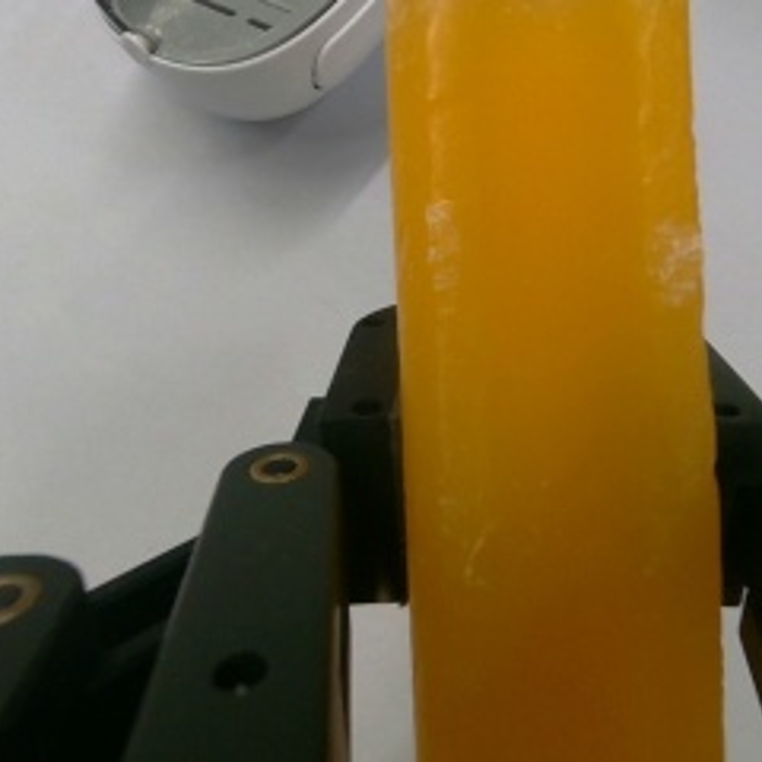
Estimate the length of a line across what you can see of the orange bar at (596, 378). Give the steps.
Physical span ≈ 3.4 cm
Opposite edges: (404, 386), (706, 374)
Span in the image = √((706 - 404)² + (386 - 374)²) = 302 px
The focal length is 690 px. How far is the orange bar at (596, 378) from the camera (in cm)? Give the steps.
Distance from the camera = focal length × physical span / span in the image = 690 × 3.4 / 302 = 7.8 cm
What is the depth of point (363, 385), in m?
0.091
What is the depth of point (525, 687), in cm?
7.3
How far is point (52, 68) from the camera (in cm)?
24.4
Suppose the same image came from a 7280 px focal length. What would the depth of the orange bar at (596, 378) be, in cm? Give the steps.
Distance from the camera = focal length × physical span / span in the image = 7280 × 3.4 / 302 = 82.0 cm
